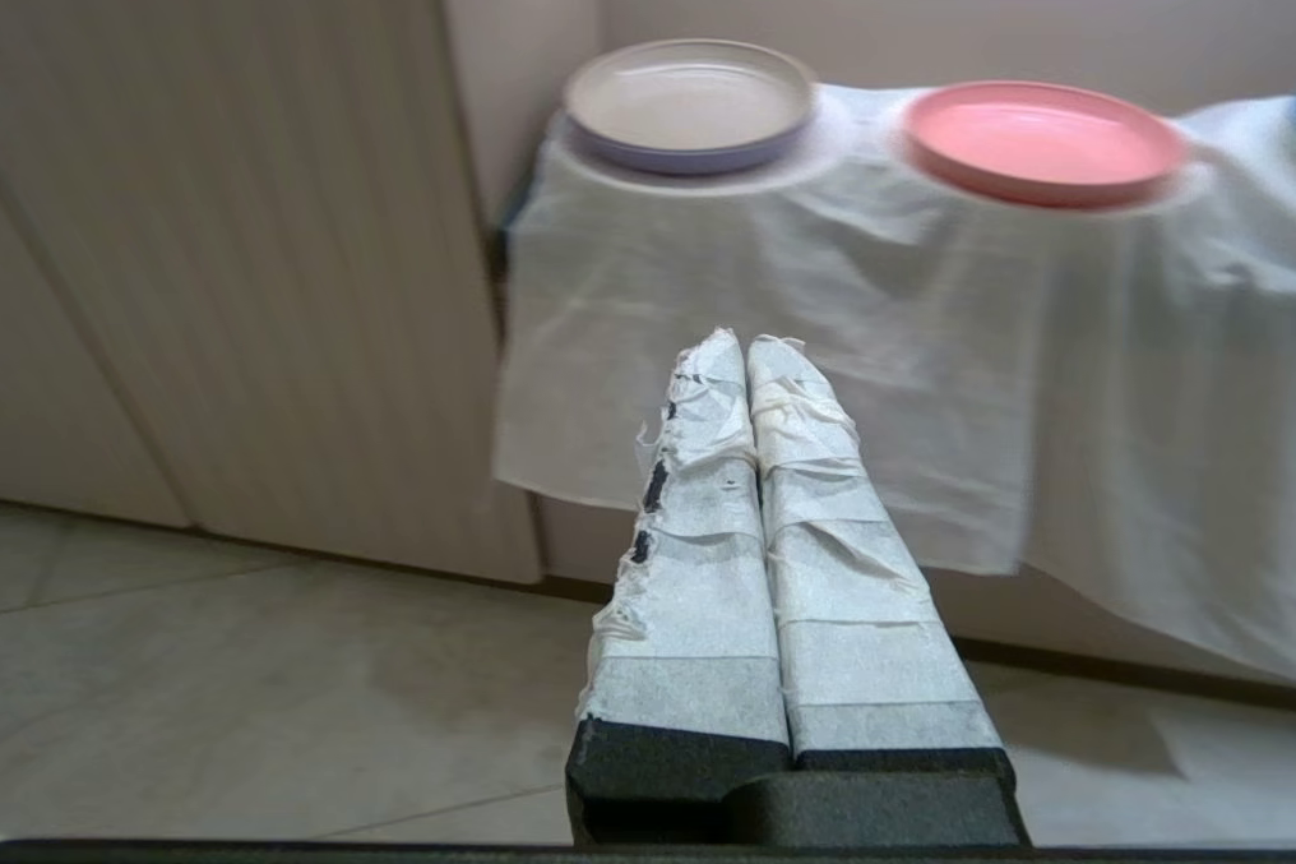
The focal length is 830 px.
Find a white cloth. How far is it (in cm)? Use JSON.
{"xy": [1163, 387], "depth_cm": 57.1}
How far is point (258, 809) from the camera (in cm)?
74.3
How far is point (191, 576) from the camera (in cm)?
95.0
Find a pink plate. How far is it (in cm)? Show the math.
Pixel: (1038, 144)
Opposite edges: (904, 126), (1181, 163)
Size in pixels = sqrt((1181 - 904)^2 + (163 - 126)^2) = 279 px
Actual size: about 19.6 cm
Distance = focal length * actual size / size in pixels = 830 * 19.6 / 279 = 58.3 cm
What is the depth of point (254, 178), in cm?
60.0
